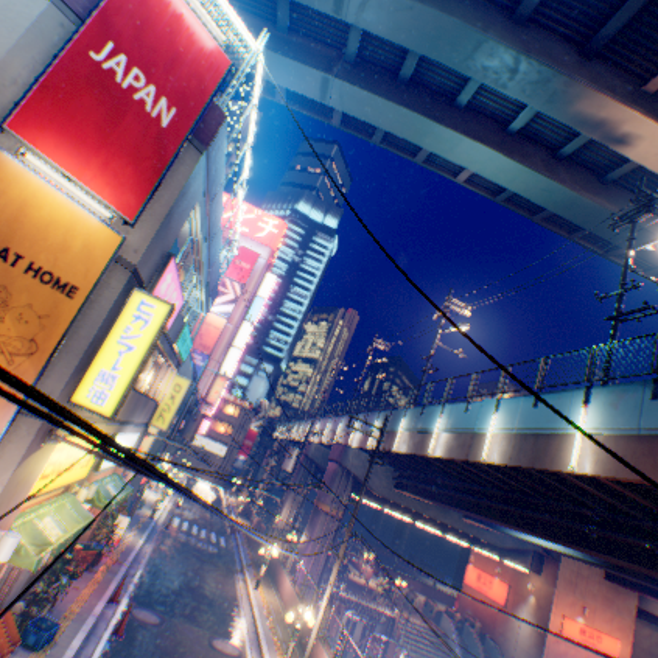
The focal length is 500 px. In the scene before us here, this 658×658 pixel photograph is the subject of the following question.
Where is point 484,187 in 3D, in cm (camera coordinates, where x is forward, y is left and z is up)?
(2886, -930, 858)

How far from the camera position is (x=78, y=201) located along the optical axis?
850 centimetres

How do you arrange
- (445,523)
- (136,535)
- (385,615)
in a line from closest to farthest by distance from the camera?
1. (136,535)
2. (445,523)
3. (385,615)

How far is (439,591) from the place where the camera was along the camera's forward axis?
2182 inches

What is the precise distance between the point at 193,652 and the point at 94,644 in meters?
3.85

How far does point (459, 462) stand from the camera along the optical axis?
2247 cm

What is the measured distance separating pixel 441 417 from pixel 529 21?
692 inches

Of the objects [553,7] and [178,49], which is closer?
[178,49]

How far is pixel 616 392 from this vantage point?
46.2 ft

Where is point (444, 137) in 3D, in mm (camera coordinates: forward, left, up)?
(23428, -5660, 9490)

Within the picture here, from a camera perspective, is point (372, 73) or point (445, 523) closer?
point (372, 73)

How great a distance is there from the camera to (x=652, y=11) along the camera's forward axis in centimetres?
1618

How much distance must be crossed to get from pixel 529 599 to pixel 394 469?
14.3 meters

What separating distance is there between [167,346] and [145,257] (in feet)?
27.6

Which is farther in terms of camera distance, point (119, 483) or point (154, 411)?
point (154, 411)

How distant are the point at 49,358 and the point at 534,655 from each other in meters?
40.2

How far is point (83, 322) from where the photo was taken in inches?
361

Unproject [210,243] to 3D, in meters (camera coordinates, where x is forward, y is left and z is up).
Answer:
(16.45, 3.96, 2.95)

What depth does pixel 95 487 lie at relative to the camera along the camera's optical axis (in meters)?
16.9

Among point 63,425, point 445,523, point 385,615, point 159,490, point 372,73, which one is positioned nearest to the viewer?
point 63,425

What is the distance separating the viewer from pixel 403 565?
246 ft

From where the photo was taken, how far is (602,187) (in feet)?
79.3

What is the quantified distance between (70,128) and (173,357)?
538 inches
